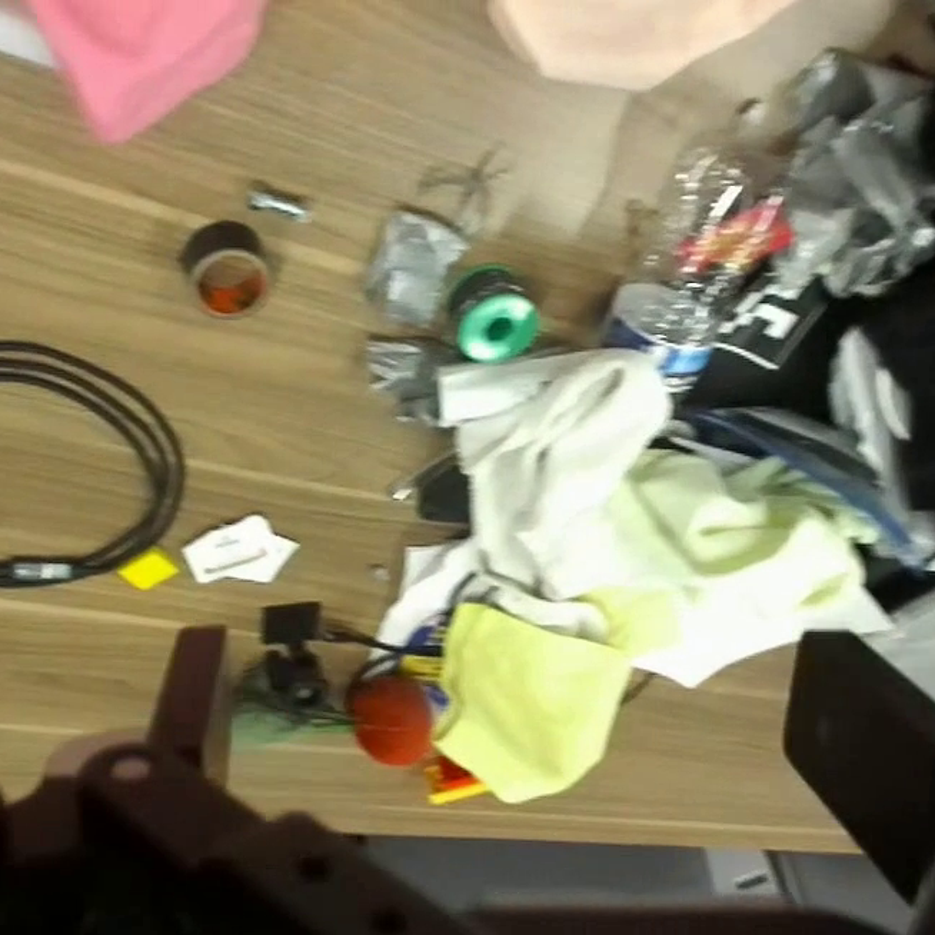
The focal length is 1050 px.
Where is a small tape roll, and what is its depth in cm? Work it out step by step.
Position in the image: (219, 259)
Edge pixels: (209, 225), (245, 315)
Apparent size = sqrt((245 - 209)**2 + (315 - 225)**2) = 97 px
Physical size ~ 5.2 cm
Distance from the camera = focal length * physical size / apparent size = 1050 * 5.2 / 97 = 56.3 cm
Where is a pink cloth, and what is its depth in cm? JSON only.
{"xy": [143, 52], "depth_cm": 38.1}
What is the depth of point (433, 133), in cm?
55.0
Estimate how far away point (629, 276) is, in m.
0.640
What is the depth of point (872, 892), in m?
1.448
